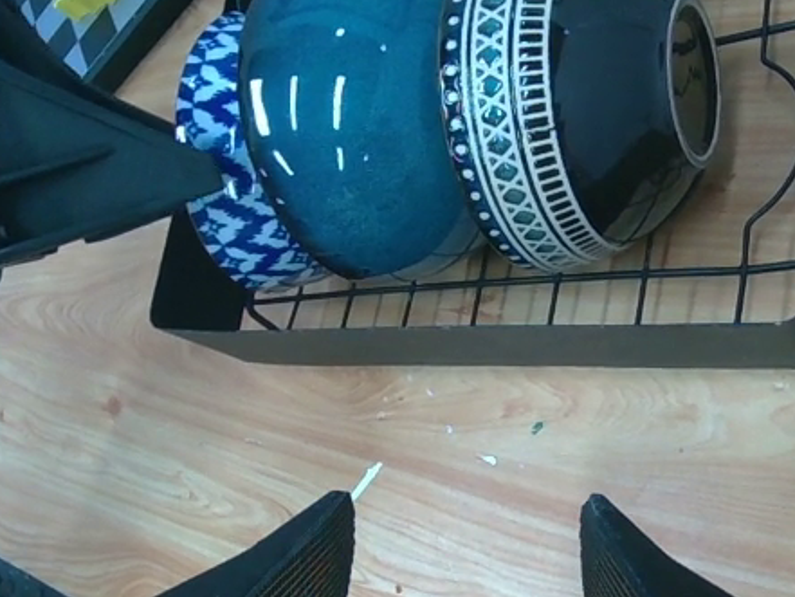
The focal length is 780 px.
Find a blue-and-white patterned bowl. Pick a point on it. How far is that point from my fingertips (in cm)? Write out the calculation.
Where the fingertips would meet: pixel (465, 511), depth: about 14.9 cm
Blue-and-white patterned bowl: pixel (251, 246), depth: about 30.5 cm
Forward = object depth - fingertip depth = 30.5 - 14.9 = 15.6 cm
Right of the fingertips: about -9.1 cm
Down from the fingertips: about -8.4 cm
Distance = sqrt(forward^2 + right^2 + down^2) = sqrt(15.6^2 + (-9.1)^2 + (-8.4)^2) = 19.9 cm
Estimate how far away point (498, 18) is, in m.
0.219
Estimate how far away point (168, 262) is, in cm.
35.1
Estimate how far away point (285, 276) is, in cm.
32.7
